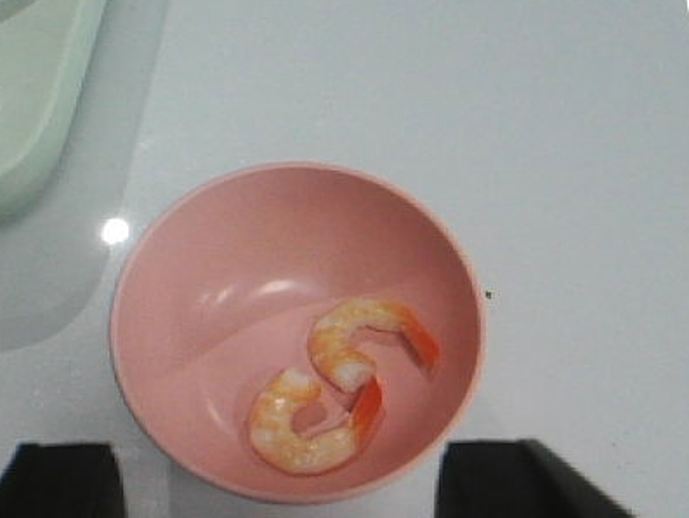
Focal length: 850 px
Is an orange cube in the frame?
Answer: no
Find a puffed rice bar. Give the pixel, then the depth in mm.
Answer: I can't spot any puffed rice bar.
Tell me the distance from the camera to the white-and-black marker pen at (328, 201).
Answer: I can't tell, because I don't see any white-and-black marker pen.
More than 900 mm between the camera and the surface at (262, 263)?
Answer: no
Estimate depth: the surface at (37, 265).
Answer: Around 377 mm.
